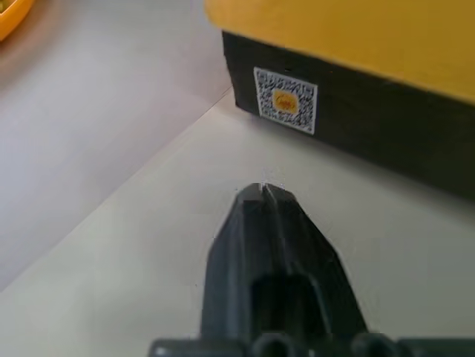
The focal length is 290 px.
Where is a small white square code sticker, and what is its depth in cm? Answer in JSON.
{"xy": [286, 101], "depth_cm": 11.2}
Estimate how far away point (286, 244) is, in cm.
6.4
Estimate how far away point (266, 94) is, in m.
0.114
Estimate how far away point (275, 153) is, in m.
0.125
